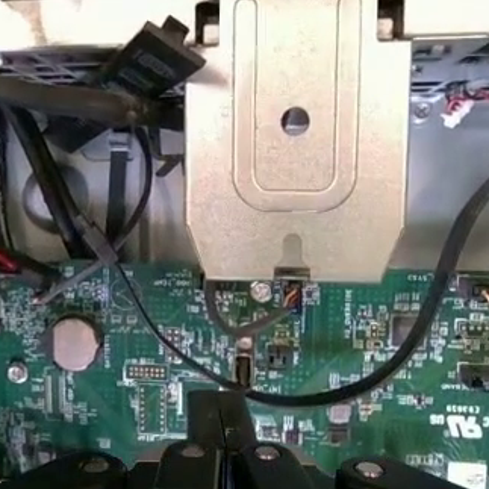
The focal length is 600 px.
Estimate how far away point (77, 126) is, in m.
0.203
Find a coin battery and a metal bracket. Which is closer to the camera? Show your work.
Coin battery: pixel (77, 342), depth ~ 22.7 cm
Metal bracket: pixel (297, 90), depth ~ 13.1 cm
Comparison: 13.1 < 22.7
Answer: metal bracket
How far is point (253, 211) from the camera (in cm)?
13.5
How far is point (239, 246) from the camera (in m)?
0.136
